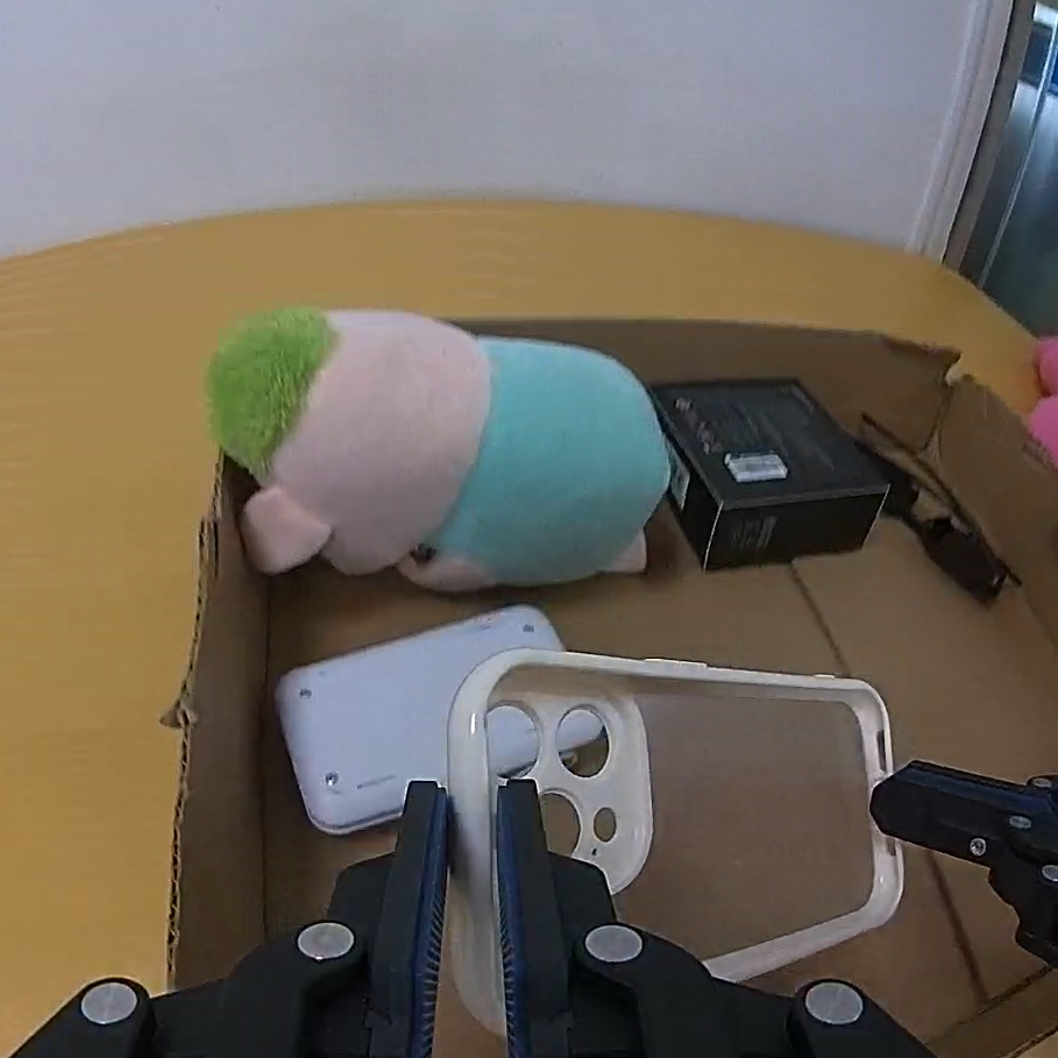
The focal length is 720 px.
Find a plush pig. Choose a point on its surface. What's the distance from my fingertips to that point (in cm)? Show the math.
Where the fingertips would meet: at (477, 800), depth ≈ 13.1 cm
Plush pig: at (430, 449), depth ≈ 24.1 cm
Ahead = object depth − fingertip depth = 24.1 − 13.1 = 11.0 cm
Right of the fingertips ≈ -1.6 cm
Down from the fingertips ≈ -9.1 cm
Straight-line distance = √(ahead² + right² + down²) = √(11.0² + (-1.6)² + (-9.1)²) = 14.4 cm
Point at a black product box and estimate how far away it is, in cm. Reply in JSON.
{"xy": [772, 482], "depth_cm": 30.7}
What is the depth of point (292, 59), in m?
0.524
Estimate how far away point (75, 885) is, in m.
0.217
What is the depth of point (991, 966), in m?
0.204
